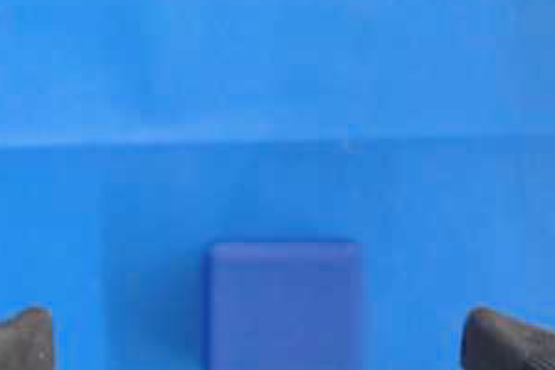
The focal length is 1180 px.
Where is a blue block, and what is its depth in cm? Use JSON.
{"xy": [285, 315], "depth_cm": 29.7}
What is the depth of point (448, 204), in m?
0.336
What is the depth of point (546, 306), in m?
0.337
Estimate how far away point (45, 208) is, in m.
0.337
